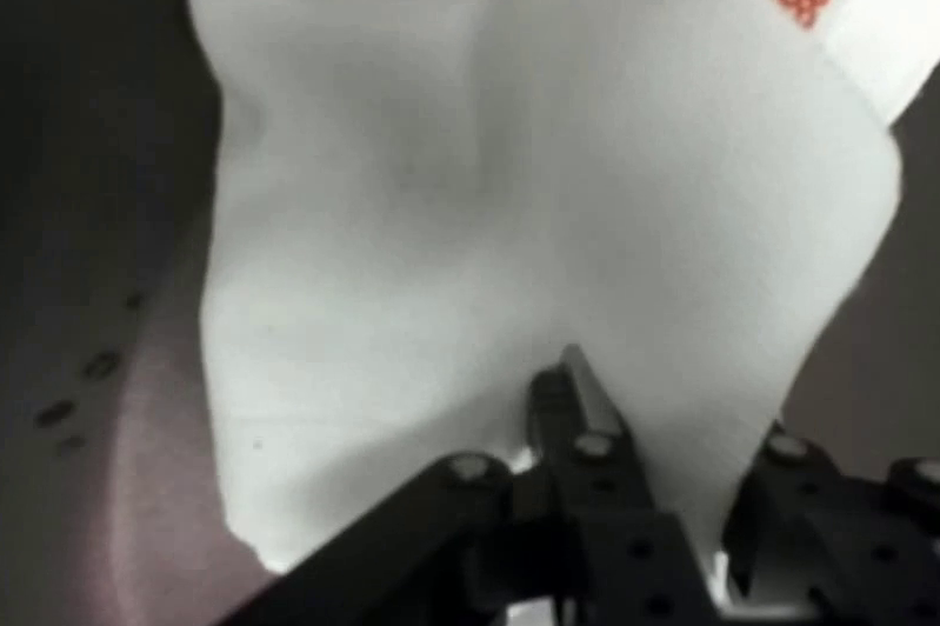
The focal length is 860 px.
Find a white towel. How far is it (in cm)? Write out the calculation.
Pixel: (555, 148)
Edges: (214, 231), (884, 231)
Span in the image = 884 - 214 = 670 px
Physical span ≈ 10.6 cm
Depth = focal length * physical span / span in the image = 860 * 10.6 / 670 = 13.6 cm
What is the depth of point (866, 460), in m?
0.207
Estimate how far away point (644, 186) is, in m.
0.130
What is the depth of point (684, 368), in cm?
13.4
